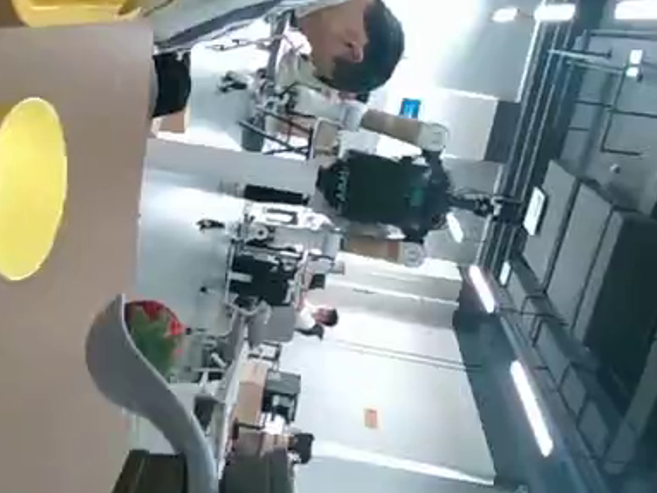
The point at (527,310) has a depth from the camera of 6.6m.
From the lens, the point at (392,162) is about 2.3m away.
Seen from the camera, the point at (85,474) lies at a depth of 0.8m.
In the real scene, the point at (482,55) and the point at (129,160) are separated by 6.5m, point to point.
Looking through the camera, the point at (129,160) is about 0.8m away.
